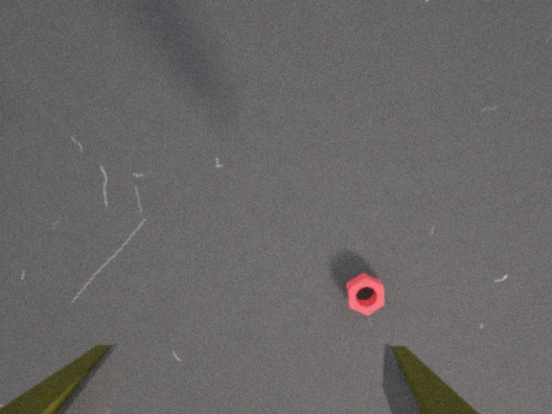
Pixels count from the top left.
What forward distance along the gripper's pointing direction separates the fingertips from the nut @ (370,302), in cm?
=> Roughly 4.6 cm ahead of the tips.
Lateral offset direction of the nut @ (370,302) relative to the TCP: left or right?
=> From what I can see, right.
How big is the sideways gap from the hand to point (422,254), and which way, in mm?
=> Approximately 62 mm to the right.
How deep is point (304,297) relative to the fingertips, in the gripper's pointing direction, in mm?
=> Approx. 51 mm.
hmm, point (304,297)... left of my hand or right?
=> Right, I think.
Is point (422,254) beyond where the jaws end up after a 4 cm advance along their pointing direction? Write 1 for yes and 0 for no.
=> 1
